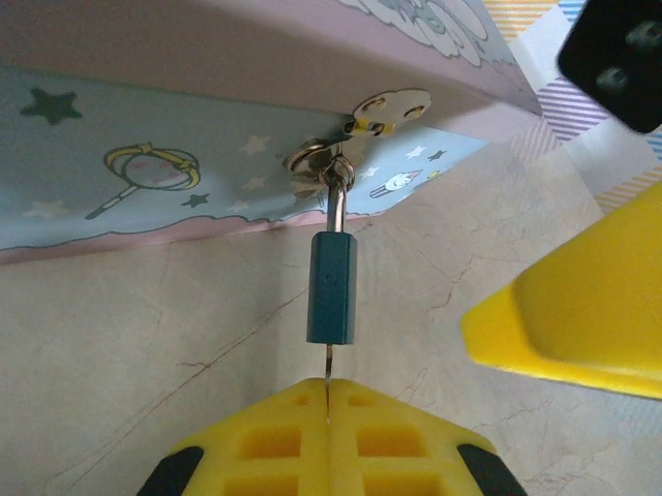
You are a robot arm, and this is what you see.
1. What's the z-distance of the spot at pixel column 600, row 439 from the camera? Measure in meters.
0.231
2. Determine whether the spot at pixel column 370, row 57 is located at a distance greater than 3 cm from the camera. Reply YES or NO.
YES
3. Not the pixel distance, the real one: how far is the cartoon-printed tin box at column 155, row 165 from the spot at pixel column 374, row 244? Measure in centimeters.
11.2
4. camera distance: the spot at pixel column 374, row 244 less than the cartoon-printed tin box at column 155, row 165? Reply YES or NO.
NO
